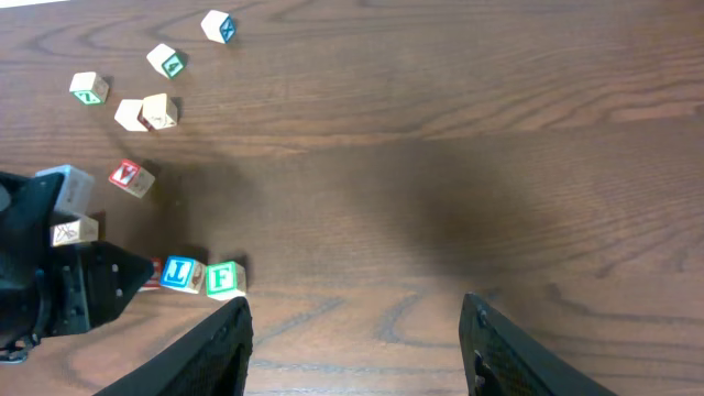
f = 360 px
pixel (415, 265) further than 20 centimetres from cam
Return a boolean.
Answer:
true
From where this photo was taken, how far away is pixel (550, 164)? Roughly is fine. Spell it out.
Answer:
forty centimetres
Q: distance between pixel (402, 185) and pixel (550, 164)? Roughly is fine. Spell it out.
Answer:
seventeen centimetres
